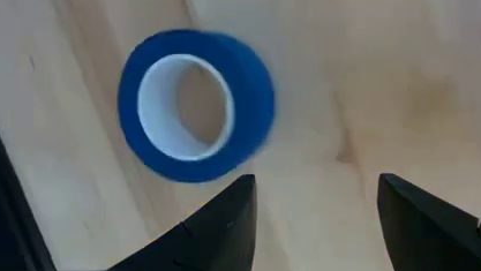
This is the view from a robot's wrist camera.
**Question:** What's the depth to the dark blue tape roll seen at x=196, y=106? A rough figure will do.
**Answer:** 0.17 m.

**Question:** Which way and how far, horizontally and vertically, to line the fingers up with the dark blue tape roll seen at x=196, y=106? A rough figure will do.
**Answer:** Left 0.05 m; up 0.01 m.

